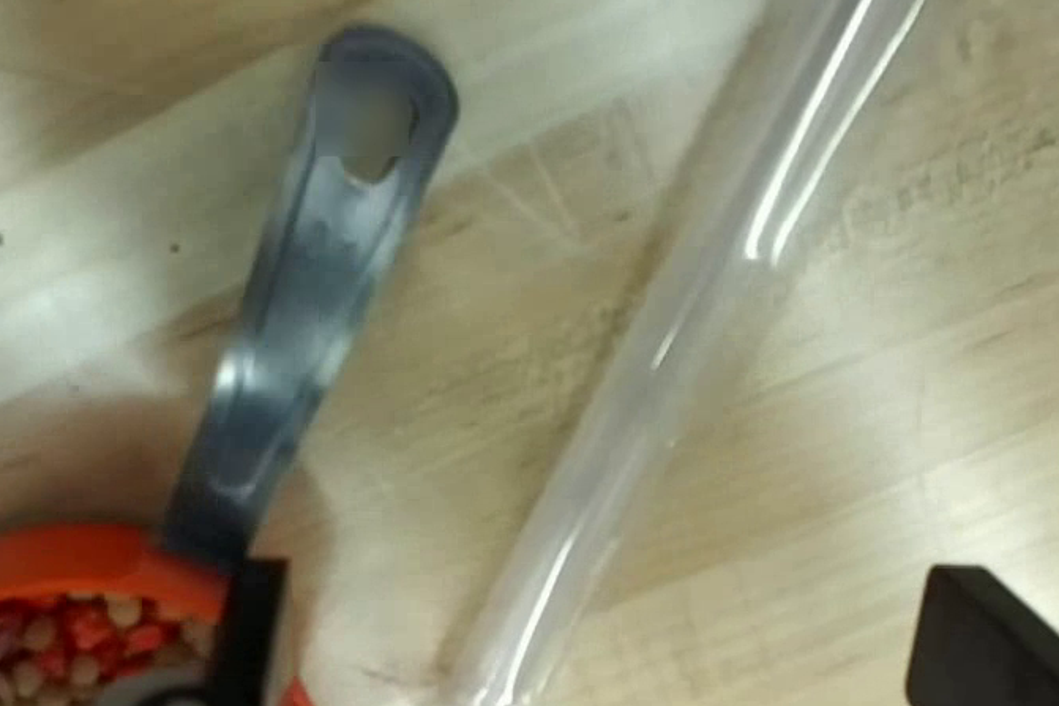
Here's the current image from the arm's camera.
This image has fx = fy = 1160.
- Getting the small red cup at <48, 550> to the grey handle at <316, 297> means moving it which way on screen, right or left?
= right
- Considering only the vertical axis of the image, is the small red cup at <48, 550> down or up from the grey handle at <316, 297>?
= down
- Does the grey handle at <316, 297> exceed the width that fits between gripper fingers opened to 3 centimeters? Reply YES or NO.
= NO
